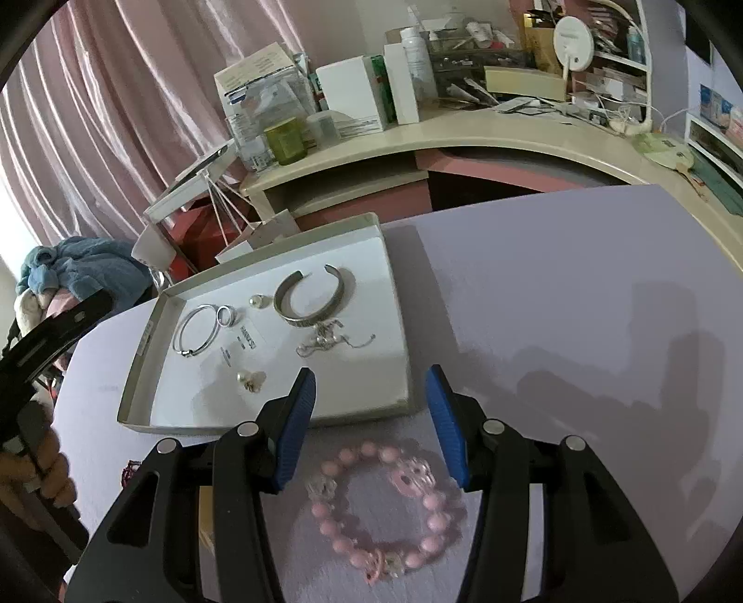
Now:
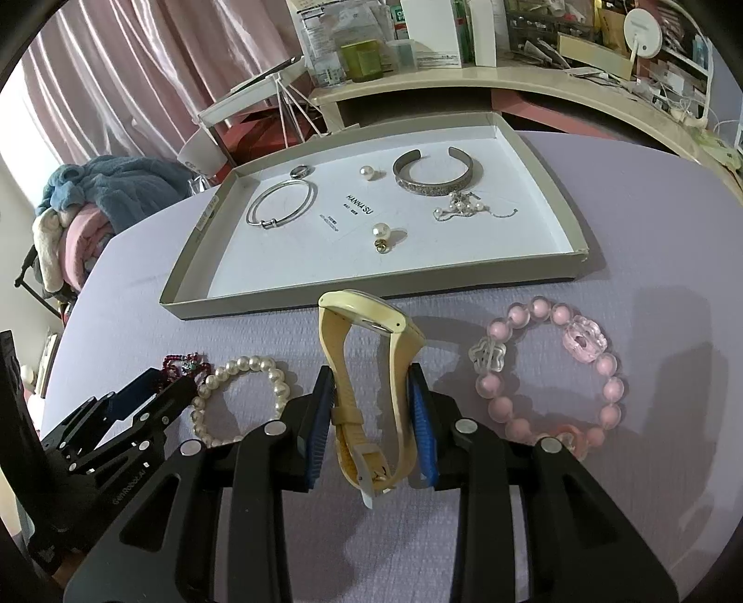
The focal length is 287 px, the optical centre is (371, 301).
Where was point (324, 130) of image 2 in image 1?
[256, 219]
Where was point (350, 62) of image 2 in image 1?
[273, 146]
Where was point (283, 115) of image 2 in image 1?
[217, 209]
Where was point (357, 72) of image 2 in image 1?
[281, 155]
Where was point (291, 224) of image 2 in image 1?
[202, 355]
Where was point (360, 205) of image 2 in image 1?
[248, 338]
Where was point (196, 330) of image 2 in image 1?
[146, 441]
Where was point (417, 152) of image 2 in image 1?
[298, 273]
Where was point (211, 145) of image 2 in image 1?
[160, 241]
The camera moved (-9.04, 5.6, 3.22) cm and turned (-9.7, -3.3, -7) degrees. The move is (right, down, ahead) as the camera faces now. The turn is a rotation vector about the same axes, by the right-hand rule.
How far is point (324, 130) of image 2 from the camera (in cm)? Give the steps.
Match in image 1: (256, 219)
Lens distortion: too large to triangulate
Estimated depth ≈ 55.3 cm
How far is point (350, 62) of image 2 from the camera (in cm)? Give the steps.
Match in image 1: (273, 146)
Lens distortion: too large to triangulate
Estimated depth ≈ 44.3 cm
